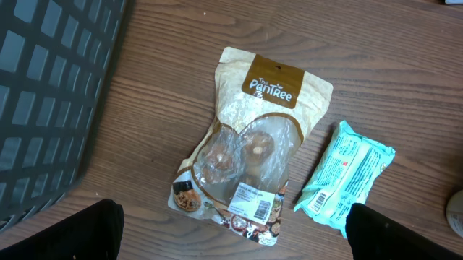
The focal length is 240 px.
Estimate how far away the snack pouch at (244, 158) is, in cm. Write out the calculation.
Actual span ≈ 21.8 cm
Endpoints: (220, 224), (281, 63)
Span in the image = √((281 - 220)² + (224 - 63)²) = 172 px
Depth = focal length × actual span / span in the image = 240 × 21.8 / 172 = 30.4 cm
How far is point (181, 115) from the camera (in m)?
0.318
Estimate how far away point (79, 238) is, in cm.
7.3
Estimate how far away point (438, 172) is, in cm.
30.8
